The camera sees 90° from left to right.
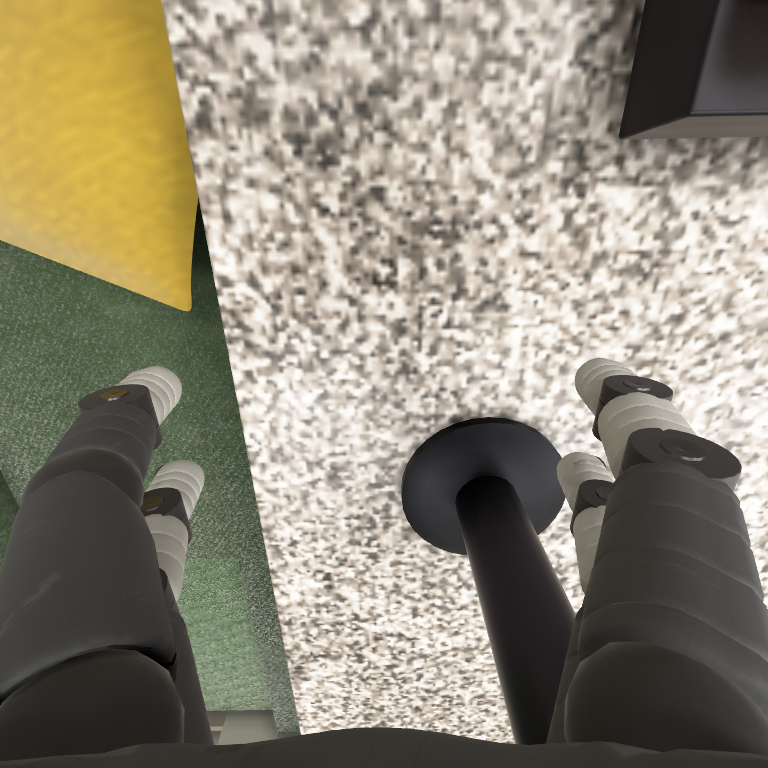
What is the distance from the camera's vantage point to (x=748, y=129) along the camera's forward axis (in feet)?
0.572

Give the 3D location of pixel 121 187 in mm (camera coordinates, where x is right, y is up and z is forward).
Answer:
(-274, 205, 396)

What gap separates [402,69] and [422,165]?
42 millimetres

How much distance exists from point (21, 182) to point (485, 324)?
50.2cm

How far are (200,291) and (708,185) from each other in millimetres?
551

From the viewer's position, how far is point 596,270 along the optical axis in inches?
8.66

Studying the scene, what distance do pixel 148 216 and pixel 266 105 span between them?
304 millimetres

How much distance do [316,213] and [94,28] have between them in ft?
1.126

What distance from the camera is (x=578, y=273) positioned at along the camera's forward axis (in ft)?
0.724

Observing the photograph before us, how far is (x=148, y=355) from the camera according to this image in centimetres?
59.9

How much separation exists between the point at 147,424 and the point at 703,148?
27.9cm

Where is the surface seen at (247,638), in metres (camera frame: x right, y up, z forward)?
(-0.326, -0.609, 0.906)

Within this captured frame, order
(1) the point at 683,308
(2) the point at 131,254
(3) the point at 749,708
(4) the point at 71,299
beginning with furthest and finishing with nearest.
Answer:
1. (4) the point at 71,299
2. (2) the point at 131,254
3. (1) the point at 683,308
4. (3) the point at 749,708

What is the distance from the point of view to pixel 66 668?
0.126 ft

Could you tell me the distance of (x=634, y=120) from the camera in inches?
7.08

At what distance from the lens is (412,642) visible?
0.354 m

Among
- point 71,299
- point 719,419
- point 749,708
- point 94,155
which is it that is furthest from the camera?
point 71,299

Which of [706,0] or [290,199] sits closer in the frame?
[706,0]

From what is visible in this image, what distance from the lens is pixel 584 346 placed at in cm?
23.8

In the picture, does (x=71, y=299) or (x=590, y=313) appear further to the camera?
(x=71, y=299)

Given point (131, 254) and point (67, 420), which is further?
point (67, 420)

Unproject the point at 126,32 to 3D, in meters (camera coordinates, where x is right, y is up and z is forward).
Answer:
(-0.234, 0.319, 0.344)

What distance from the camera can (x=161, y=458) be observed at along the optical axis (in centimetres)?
67.7
